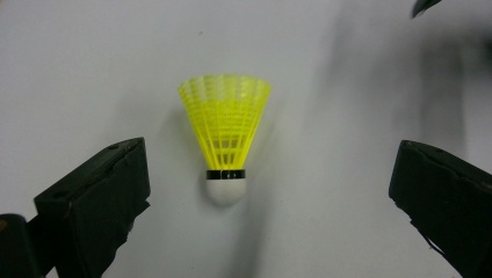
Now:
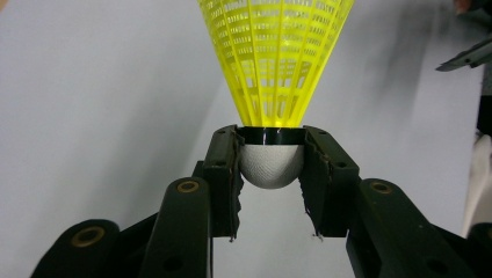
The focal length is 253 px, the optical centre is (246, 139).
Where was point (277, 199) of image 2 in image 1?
out of view
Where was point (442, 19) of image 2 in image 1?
[472, 52]
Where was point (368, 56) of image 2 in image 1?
[393, 106]
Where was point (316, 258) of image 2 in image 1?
out of view
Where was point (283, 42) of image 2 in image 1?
moved
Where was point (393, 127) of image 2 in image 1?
hidden
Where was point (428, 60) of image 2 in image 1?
[470, 104]
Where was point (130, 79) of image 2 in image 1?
hidden
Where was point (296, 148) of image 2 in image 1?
moved
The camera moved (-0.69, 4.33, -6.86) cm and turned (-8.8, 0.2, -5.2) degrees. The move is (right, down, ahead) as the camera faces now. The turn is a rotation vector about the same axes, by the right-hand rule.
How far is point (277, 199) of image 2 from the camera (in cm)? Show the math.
Match in image 1: out of view, so can't triangulate
Estimated depth: about 23.6 cm
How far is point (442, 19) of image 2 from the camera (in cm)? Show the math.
Match in image 1: (472, 52)
Lens distortion: small
Without the rotation = (472, 52) rotated by (8.8, -0.2, 5.2) degrees = (493, 29)
Shift in x = 493 - 442 = 51 px
Pixels from centre = 493 - 246 = 247 px
Depth = (focal length * move right - pixels from centre * move ahead) / shift = (253 * (-0.69) - 247 * (-6.86)) / 51 = (-174.57 - (-1694.42)) / 51 = 1519.85 / 51 = 29.8 cm
